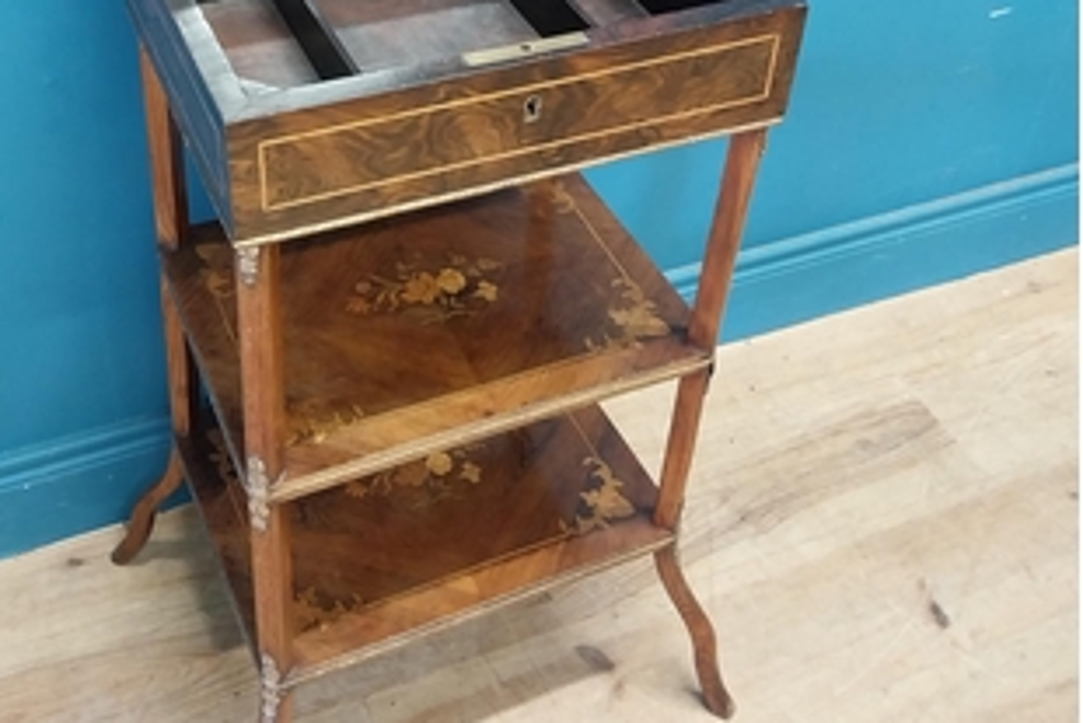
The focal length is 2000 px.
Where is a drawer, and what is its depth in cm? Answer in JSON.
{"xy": [515, 127], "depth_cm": 141.4}
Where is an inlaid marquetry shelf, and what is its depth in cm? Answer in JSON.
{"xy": [438, 330], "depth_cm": 168.0}
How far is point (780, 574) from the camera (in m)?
2.06
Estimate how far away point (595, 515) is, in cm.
179.7
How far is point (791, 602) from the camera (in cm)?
202.9
